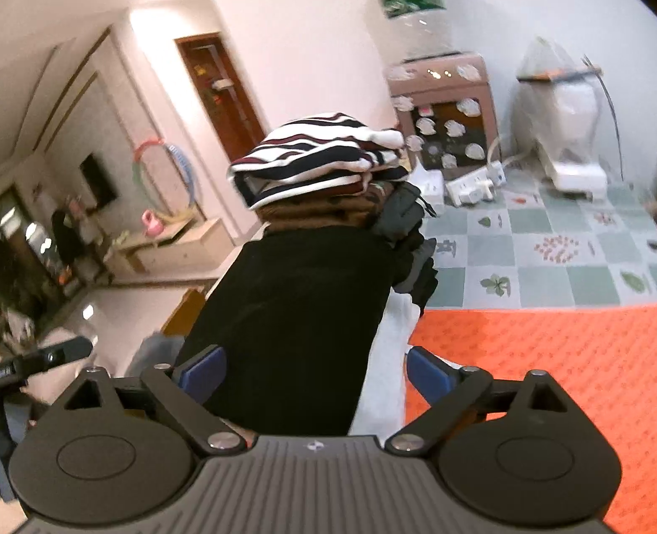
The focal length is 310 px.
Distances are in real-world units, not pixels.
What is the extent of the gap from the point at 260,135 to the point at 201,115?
3.314 ft

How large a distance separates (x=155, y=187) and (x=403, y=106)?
2833mm

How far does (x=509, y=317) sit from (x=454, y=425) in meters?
0.440

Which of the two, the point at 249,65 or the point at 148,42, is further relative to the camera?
the point at 148,42

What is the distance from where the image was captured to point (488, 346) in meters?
0.398

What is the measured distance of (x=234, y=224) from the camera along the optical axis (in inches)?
110.12

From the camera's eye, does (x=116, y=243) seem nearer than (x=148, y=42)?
No

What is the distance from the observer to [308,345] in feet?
1.038

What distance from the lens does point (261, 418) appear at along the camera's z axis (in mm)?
285

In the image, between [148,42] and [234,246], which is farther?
[234,246]

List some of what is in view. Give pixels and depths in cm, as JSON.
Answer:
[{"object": "orange mat", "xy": [548, 358], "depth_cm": 34.1}]

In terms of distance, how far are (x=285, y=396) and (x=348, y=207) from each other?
243 millimetres

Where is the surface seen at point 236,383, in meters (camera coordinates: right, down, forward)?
(-0.098, 0.124, 0.310)

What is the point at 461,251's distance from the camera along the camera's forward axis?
1.924ft

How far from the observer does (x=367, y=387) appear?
1.165ft

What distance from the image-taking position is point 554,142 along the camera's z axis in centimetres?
55.3

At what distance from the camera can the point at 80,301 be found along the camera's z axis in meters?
3.705

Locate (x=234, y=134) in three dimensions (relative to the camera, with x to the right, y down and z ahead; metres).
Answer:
(-0.986, -1.414, 3.029)
